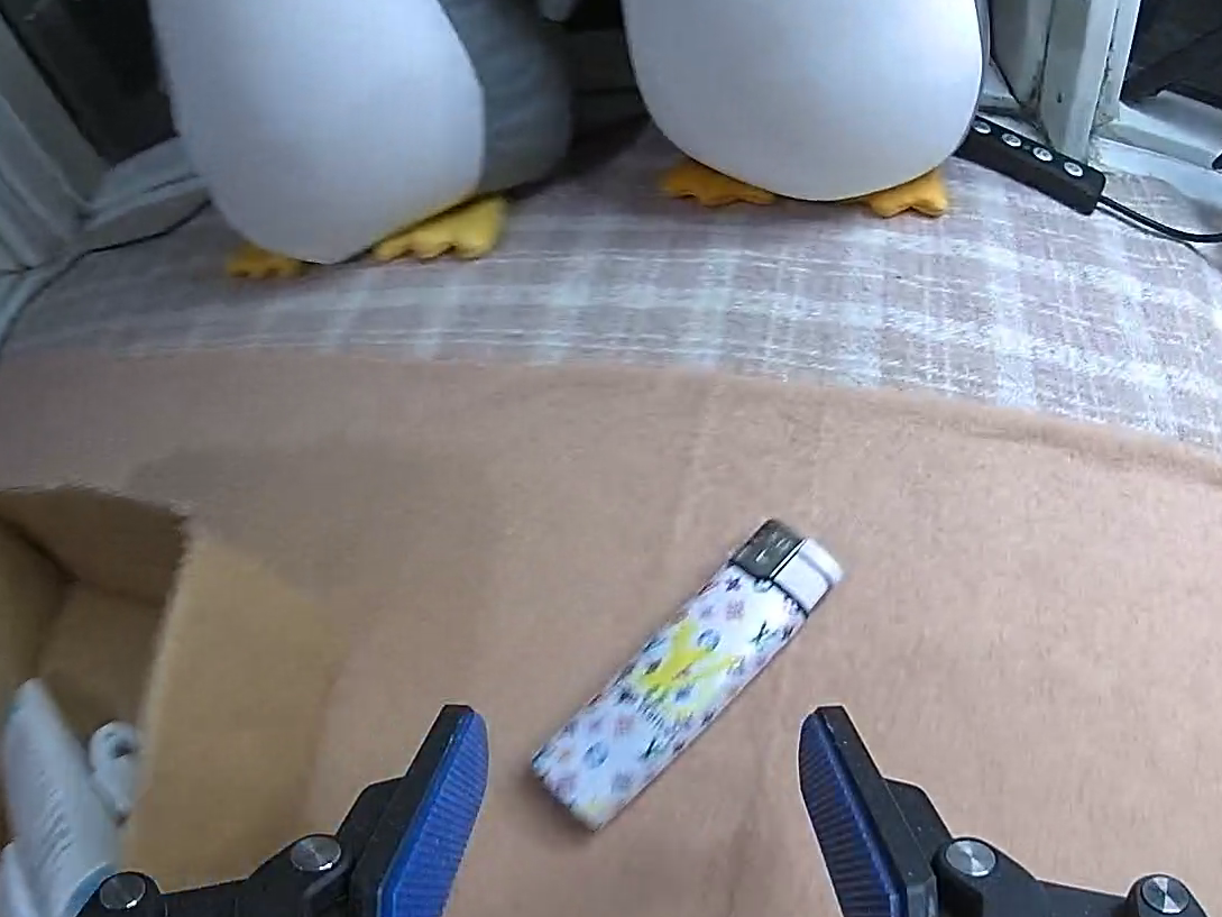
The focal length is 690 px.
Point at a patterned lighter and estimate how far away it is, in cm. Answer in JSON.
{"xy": [740, 621], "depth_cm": 15.4}
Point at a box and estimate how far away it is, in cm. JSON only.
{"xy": [104, 595], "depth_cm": 20.3}
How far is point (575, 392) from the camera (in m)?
0.204
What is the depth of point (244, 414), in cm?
23.3
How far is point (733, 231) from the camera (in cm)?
22.7
